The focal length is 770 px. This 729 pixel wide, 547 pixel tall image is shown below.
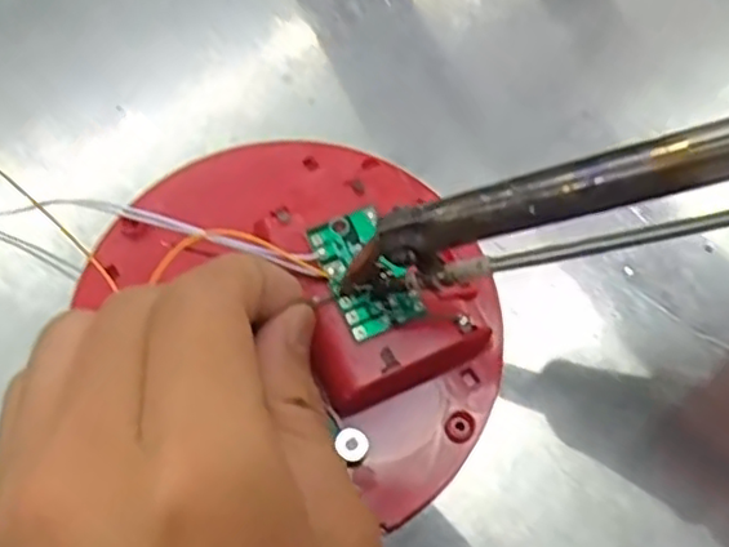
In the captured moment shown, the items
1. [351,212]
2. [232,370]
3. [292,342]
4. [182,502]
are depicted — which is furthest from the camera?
[351,212]

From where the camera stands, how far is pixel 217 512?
0.416ft

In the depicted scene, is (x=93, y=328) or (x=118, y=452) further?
(x=93, y=328)

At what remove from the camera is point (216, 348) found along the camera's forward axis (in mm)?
147

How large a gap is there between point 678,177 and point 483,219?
0.134ft

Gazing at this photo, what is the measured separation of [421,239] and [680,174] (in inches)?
2.26

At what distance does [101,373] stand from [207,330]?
0.024 meters

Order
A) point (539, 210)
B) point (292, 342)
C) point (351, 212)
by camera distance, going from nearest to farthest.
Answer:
point (539, 210) < point (292, 342) < point (351, 212)

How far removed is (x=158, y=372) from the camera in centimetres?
14.6

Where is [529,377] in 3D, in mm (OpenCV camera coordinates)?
(62, 39, 288)

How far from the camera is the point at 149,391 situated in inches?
5.63

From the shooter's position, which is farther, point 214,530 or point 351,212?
point 351,212

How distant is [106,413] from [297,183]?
115 mm

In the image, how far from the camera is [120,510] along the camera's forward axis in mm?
129

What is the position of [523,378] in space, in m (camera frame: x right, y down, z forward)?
(0.060, 0.040, 0.290)

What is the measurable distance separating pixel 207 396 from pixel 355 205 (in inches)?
3.75

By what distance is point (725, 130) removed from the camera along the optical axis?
151 mm

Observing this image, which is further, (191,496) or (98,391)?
(98,391)

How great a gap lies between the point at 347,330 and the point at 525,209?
2.40 inches

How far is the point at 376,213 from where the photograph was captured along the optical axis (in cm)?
21.7

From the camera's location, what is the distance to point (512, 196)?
16.8cm

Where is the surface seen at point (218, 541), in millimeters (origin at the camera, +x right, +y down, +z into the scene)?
(-24, 44, 126)

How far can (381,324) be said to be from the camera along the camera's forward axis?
0.206 m
